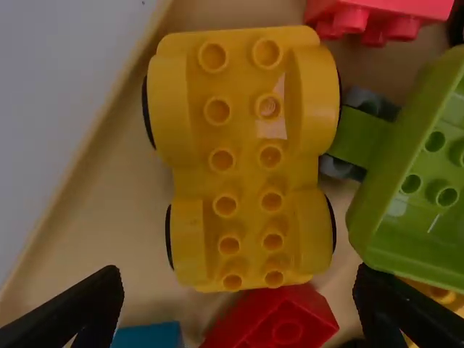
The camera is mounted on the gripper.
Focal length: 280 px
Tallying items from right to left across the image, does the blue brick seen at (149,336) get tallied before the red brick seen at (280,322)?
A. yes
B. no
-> B
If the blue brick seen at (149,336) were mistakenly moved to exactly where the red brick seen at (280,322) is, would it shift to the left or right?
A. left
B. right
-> B
